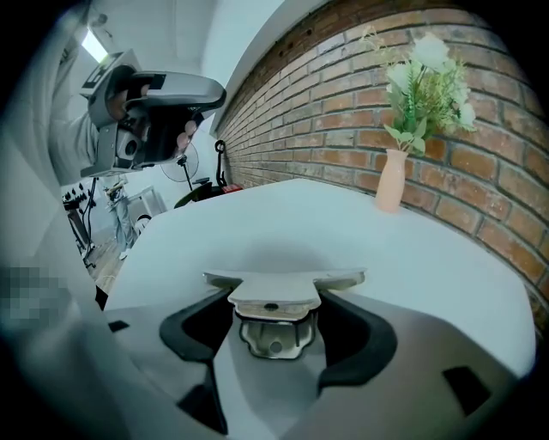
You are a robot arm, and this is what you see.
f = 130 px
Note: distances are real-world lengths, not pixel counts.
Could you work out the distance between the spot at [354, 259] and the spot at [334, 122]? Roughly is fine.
around 42 cm

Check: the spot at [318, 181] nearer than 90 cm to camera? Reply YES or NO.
YES

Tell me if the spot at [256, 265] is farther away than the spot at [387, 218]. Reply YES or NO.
NO

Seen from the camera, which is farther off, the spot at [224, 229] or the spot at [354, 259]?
the spot at [224, 229]

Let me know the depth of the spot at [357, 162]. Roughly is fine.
around 32 cm

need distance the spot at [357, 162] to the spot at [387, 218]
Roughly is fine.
around 20 cm

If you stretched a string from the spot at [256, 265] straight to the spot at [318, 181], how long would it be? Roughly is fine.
around 43 cm

